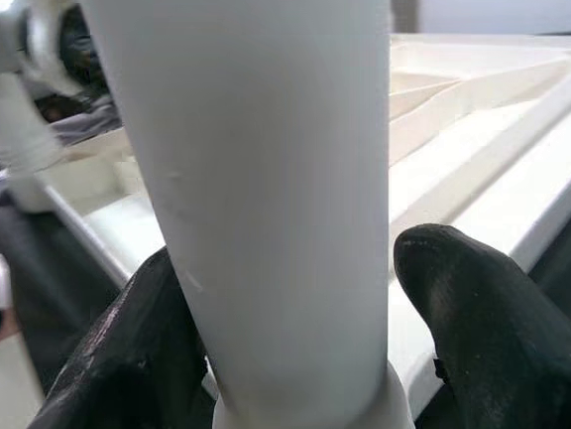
Camera-to-point at (337, 280) range, in centimetres? Format: JSON -> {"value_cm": 6.1}
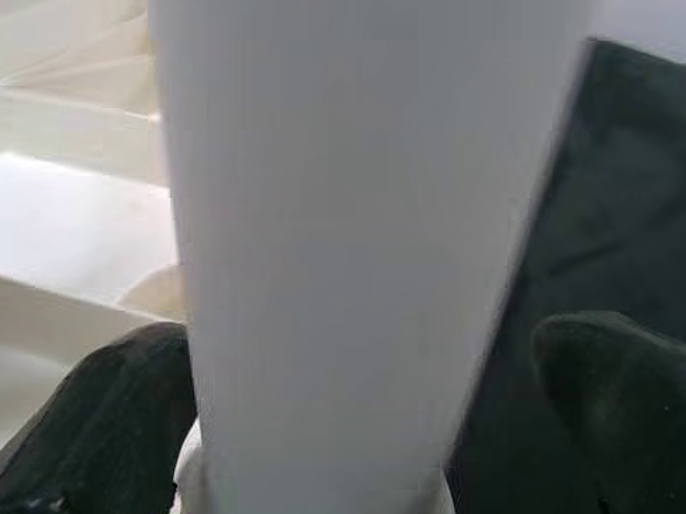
Camera-to-point at (373, 444) range, in centimetres? Format: JSON -> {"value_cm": 6.2}
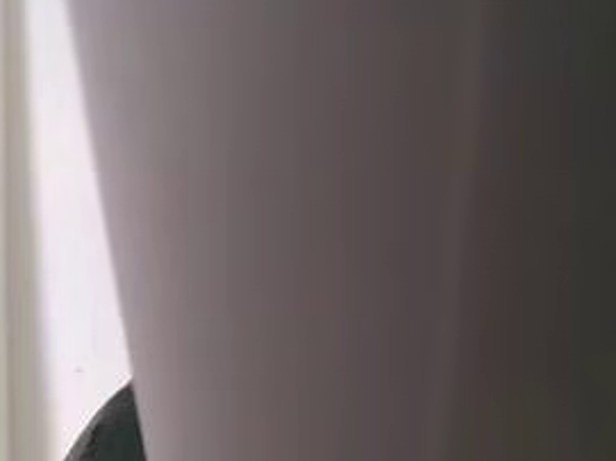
Camera-to-point at (523, 69) range, in centimetres? Format: JSON -> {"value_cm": 4.6}
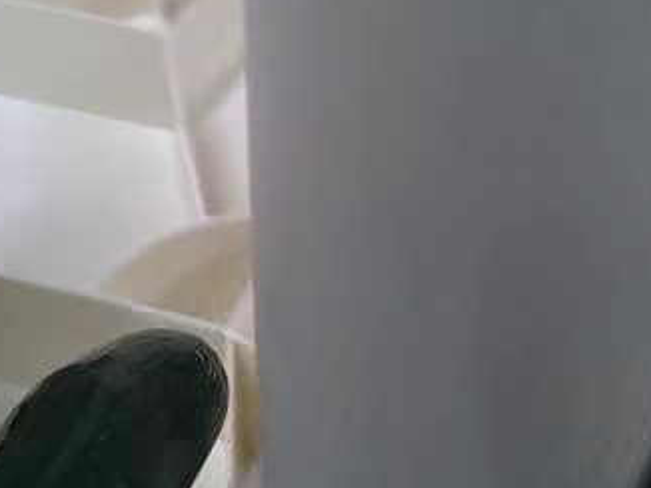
Camera-to-point at (448, 433) range, in centimetres? Format: JSON -> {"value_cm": 6.3}
